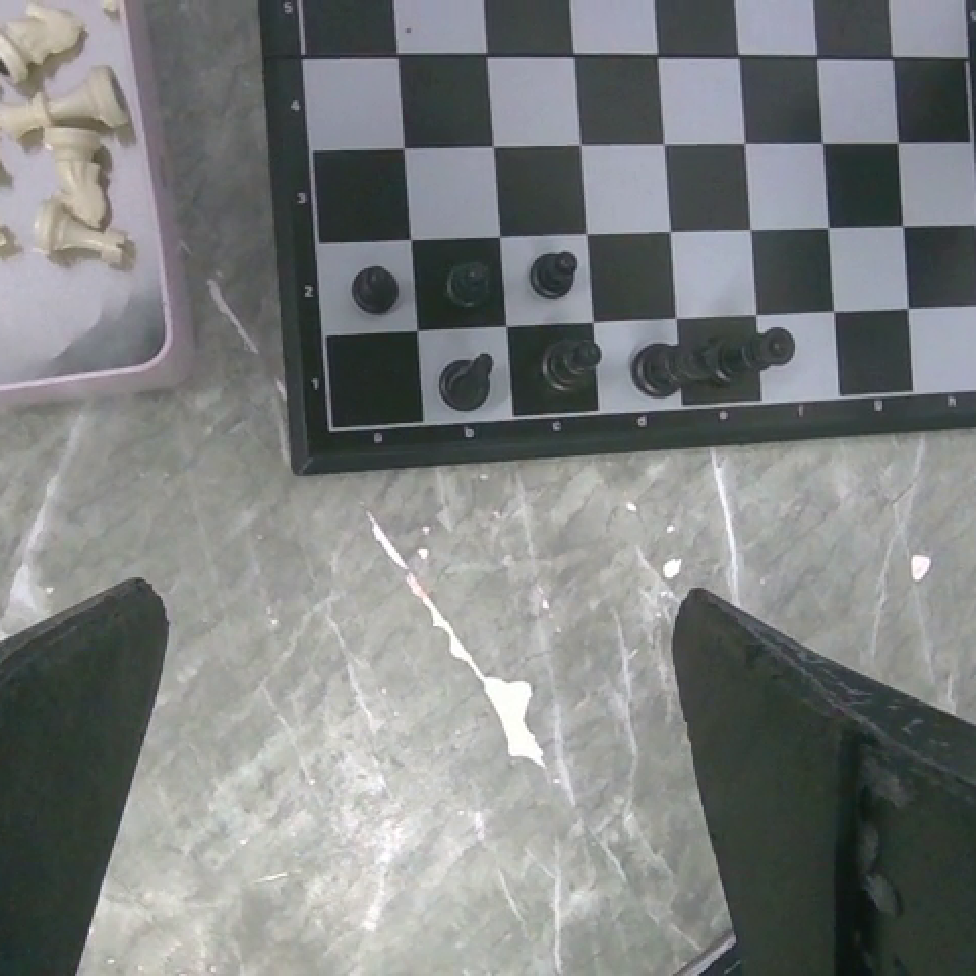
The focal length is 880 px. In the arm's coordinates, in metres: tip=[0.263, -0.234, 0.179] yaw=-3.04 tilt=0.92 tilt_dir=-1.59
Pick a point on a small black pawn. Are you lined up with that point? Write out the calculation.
Small black pawn: pixel (558, 265)
Spot straight below the gripper: (359, 549)
Error right in the picture ≈ 0.064 m
Error up in the picture ≈ 0.100 m
Picture right, in the arm's axes = (cos(yaw), sin(yaw)) = (cos(-3.04), sin(-3.04)) = (-0.995, -0.101)
Picture up, in the arm's axes = (-sin(yaw), cos(yaw)) = (0.101, -0.995)
Move = error right × picture right + error up × picture up = 0.064 × (-0.995, -0.101) + 0.100 × (0.101, -0.995) = (-0.054, -0.106) m
New position = tip + move = (0.263, -0.234) + (-0.054, -0.106) = (0.209, -0.340) m
Length of the move = √((-0.054)² + (-0.106)²) = 0.119 m
Lined up (within 0.02 m)? 0.119 ≥ 0.02, so no
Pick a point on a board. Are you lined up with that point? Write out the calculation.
Board: pixel (737, 147)
Spot straight below the gripper: (359, 549)
Error right in the picture ≈ 0.134 m
Error up in the picture ≈ 0.149 m
Picture right, in the arm's axes = (cos(yaw), sin(yaw)) = (cos(-3.04), sin(-3.04)) = (-0.995, -0.101)
Picture up, in the arm's axes = (-sin(yaw), cos(yaw)) = (0.101, -0.995)
Move = error right × picture right + error up × picture up = 0.134 × (-0.995, -0.101) + 0.149 × (0.101, -0.995) = (-0.118, -0.162) m
New position = tip + move = (0.263, -0.234) + (-0.118, -0.162) = (0.145, -0.396) m
Length of the move = √((-0.118)² + (-0.162)²) = 0.200 m
Lined up (within 0.02 m)? 0.200 ≥ 0.02, so no
